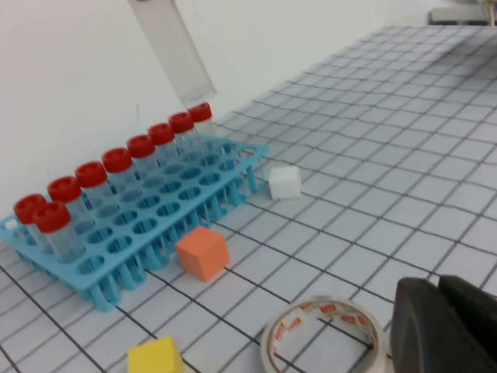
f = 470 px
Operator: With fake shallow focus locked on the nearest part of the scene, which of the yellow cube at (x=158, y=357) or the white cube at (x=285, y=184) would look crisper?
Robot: The yellow cube.
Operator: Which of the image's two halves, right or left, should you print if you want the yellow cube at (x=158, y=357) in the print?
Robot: Left.
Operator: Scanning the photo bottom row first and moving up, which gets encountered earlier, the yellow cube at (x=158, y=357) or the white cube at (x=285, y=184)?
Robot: The yellow cube.
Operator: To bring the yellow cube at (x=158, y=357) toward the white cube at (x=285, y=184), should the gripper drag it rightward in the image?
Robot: Yes.
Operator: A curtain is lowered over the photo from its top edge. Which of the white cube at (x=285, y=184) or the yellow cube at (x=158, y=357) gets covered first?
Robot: The white cube.
